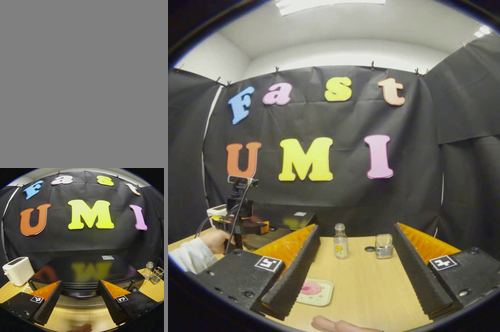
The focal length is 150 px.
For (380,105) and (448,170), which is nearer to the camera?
(448,170)

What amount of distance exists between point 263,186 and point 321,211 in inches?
16.62

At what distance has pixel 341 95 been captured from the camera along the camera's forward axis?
95.2 centimetres

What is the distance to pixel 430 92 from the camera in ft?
2.744

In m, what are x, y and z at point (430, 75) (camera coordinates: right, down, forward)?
(0.738, -0.852, 0.773)

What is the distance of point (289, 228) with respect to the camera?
48.2cm

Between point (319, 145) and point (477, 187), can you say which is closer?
point (477, 187)

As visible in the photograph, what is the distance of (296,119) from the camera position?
946 mm

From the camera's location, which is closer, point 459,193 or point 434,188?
point 459,193

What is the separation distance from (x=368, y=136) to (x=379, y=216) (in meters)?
0.567

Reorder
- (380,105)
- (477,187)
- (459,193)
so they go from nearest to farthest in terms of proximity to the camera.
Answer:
(477,187)
(459,193)
(380,105)

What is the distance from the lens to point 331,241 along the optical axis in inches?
27.69

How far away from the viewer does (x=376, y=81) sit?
948 mm

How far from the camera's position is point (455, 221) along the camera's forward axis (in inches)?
23.01

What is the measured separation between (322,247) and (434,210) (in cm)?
75.3

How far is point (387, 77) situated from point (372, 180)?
0.958 metres

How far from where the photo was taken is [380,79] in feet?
3.117

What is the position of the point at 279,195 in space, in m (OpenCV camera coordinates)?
(-0.350, 0.211, 0.885)

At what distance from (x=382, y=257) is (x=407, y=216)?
414 millimetres

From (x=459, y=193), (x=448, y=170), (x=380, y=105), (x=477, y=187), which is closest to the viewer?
(x=477, y=187)

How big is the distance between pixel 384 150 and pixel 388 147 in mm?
39

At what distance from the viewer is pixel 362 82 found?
0.957 meters

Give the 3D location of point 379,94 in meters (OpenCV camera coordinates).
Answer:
(0.312, -0.593, 0.926)
